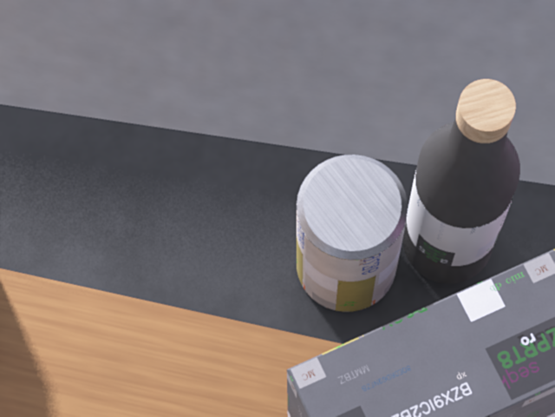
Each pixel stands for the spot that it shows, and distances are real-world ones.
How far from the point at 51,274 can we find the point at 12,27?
0.54 metres

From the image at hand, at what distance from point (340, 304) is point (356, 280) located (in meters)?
0.06

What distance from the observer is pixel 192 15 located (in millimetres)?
1448

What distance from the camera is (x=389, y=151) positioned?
66.32 inches

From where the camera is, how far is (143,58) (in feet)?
5.11

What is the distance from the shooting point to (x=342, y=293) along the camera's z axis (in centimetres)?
100.3

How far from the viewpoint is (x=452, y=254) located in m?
0.99

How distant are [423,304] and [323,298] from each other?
7.0 centimetres

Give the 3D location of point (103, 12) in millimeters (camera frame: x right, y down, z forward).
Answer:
(-161, -181, 1474)

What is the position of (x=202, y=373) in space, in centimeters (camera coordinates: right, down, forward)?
(-4.9, 10.7, 103.5)

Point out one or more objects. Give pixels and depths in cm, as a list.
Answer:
- can (349, 232): 93.7 cm

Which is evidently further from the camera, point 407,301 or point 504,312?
point 407,301

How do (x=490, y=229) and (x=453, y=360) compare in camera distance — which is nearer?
(x=453, y=360)

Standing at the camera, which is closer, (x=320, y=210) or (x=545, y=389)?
(x=545, y=389)

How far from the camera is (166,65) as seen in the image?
5.137ft

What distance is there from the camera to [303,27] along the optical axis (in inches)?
56.51

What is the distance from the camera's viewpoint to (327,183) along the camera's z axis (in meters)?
0.95

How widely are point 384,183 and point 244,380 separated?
0.573 ft
